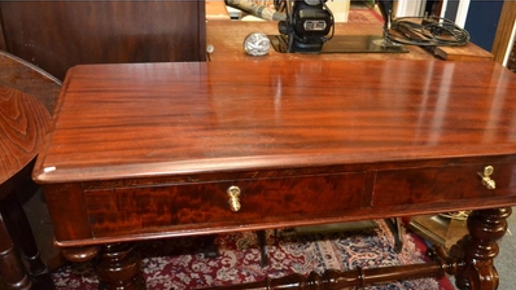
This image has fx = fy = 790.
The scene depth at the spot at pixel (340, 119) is 1.76 m.
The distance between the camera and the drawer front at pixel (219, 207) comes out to 1.65 m.
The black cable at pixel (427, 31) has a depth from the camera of 2.48 m.
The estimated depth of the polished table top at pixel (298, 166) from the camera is 1.61 m.
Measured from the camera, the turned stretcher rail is 2.20 m away.
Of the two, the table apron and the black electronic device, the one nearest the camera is the table apron.
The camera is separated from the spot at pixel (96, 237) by 1.62 m.
